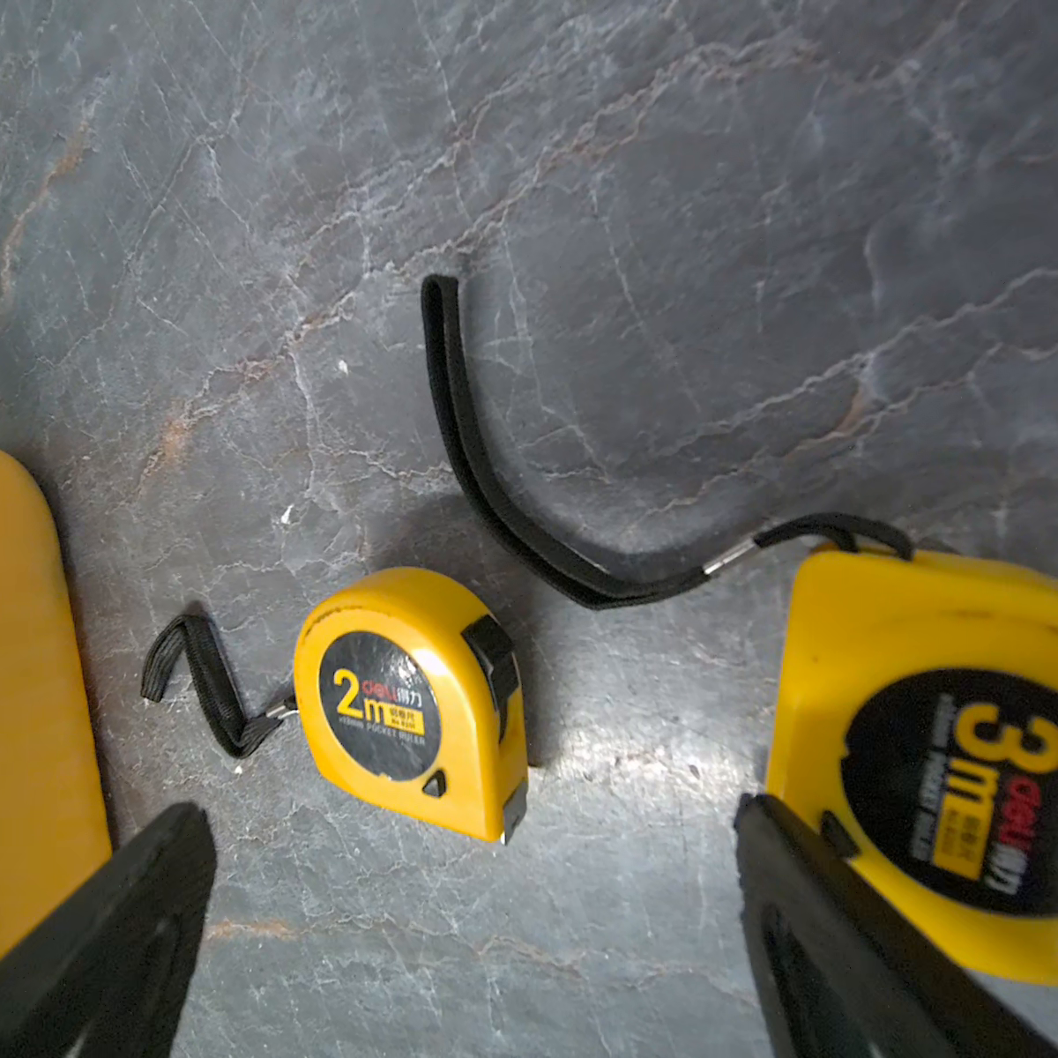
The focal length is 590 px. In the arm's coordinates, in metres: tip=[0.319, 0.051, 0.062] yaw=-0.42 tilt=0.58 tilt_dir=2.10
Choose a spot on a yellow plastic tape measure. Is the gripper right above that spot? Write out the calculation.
Yellow plastic tape measure: pixel (406, 674)
Going straight down, the gripper lands at: (581, 703)
Error right in the picture ~ -0.033 m
Error up in the picture ~ 0.010 m
Picture right, in the arm's axes = (cos(yaw), sin(yaw)) = (cos(-0.42), sin(-0.42)) = (0.913, -0.408)
Picture up, in the arm's axes = (-sin(yaw), cos(yaw)) = (0.408, 0.913)
Move = error right * picture right + error up * picture up = -0.033 * (0.913, -0.408) + 0.010 * (0.408, 0.913) = (-0.026, 0.023) m
Target = tip + move = (0.319, 0.051) + (-0.026, 0.023) = (0.293, 0.074) m
Length of the move = sqrt((-0.026)**2 + 0.023**2) = 0.035 m
Lined up (within 0.02 m)? 0.035 >= 0.02, so no
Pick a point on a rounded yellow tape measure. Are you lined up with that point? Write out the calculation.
Rounded yellow tape measure: pixel (1023, 762)
Going straight down, the gripper lands at: (581, 703)
Error right in the picture ~ 0.073 m
Error up in the picture ~ 0.020 m, after correcting for the viewing angle (in raw pixels, the point is below the landing spot)
Picture right, in the arm's axes = (cos(yaw), sin(yaw)) = (cos(-0.42), sin(-0.42)) = (0.913, -0.408)
Picture up, in the arm's axes = (-sin(yaw), cos(yaw)) = (0.408, 0.913)
Move = error right * picture right + error up * picture up = 0.073 * (0.913, -0.408) + 0.020 * (0.408, 0.913) = (0.075, -0.012) m
Target = tip + move = (0.319, 0.051) + (0.075, -0.012) = (0.394, 0.039) m
Length of the move = sqrt(0.075**2 + (-0.012)**2) = 0.076 m
Lined up (within 0.02 m)? 0.076 >= 0.02, so no
